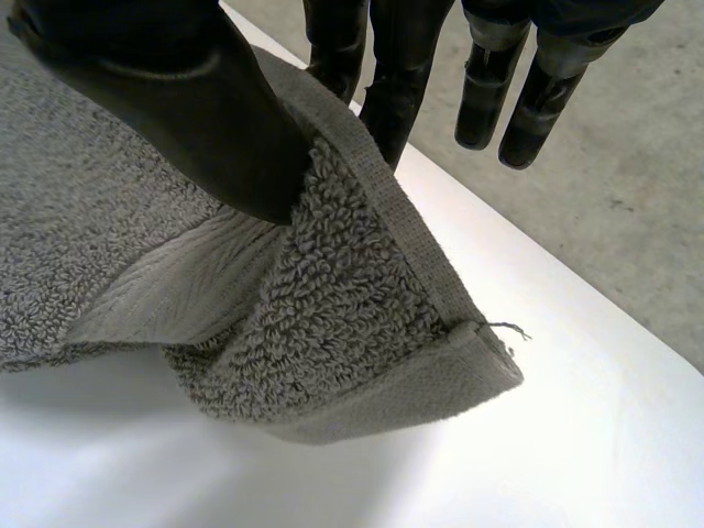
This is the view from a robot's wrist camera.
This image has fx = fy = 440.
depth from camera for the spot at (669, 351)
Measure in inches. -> Approx. 22.3 in
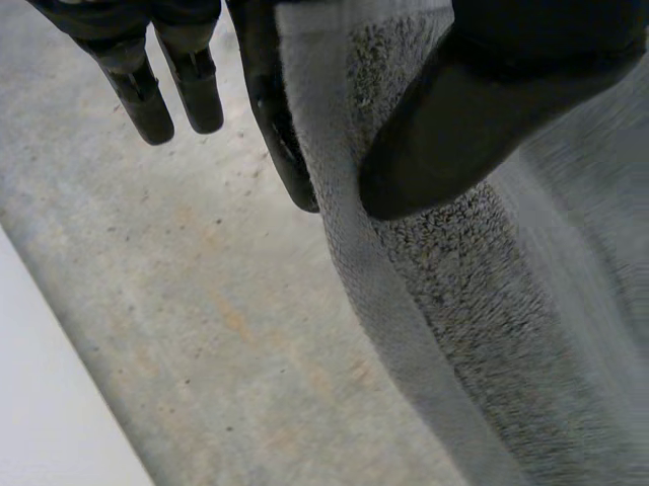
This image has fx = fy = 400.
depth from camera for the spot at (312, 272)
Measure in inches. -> Approx. 24.9 in
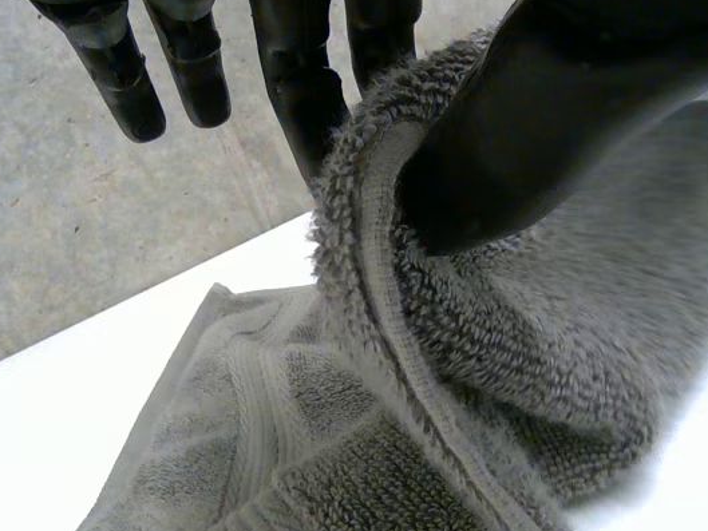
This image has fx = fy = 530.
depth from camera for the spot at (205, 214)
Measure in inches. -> Approx. 26.7 in
